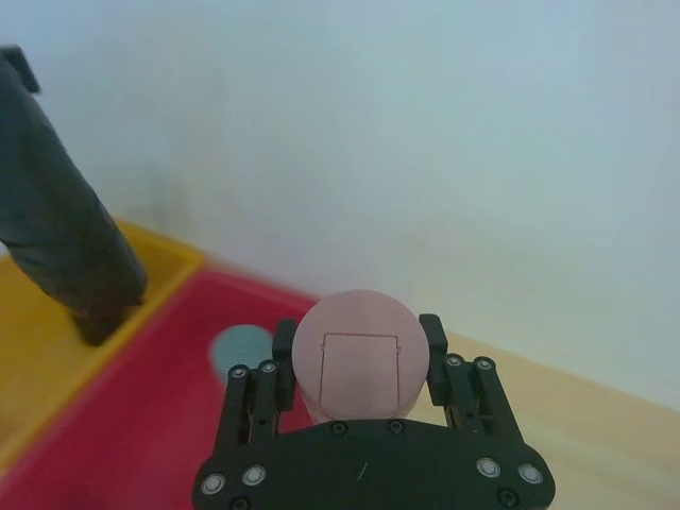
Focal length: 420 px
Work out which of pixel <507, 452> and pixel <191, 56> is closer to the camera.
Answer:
Pixel <507, 452> is nearer the lens.
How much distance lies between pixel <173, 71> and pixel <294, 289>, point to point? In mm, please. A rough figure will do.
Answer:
Roughly 223 mm.
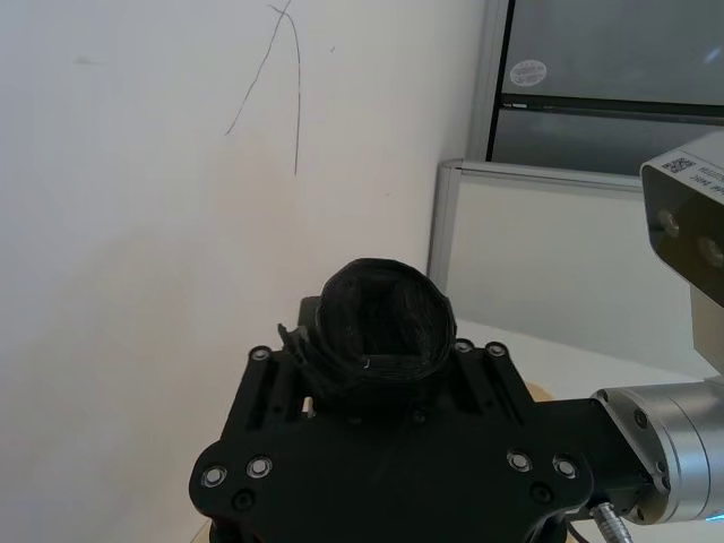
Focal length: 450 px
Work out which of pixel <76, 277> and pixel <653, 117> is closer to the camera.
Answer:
Pixel <76, 277> is nearer the lens.
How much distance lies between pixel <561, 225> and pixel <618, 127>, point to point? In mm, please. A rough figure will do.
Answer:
Roughly 465 mm.
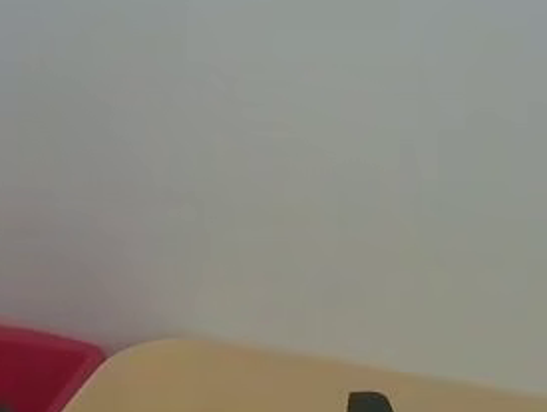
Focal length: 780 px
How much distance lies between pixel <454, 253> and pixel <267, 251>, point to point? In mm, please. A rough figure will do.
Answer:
Roughly 93 mm.
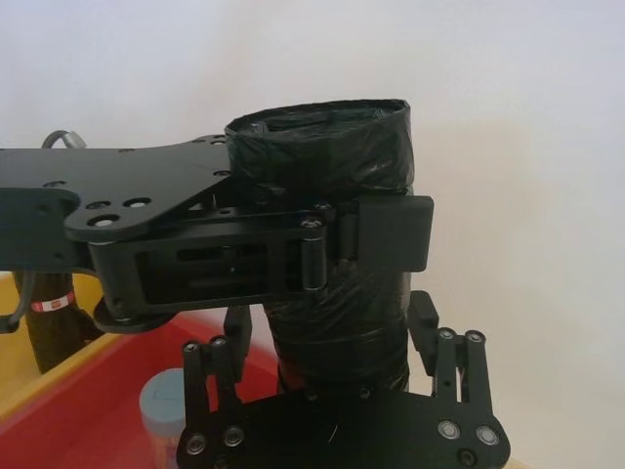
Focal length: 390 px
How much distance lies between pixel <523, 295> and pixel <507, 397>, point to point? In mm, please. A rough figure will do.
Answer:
Roughly 88 mm.
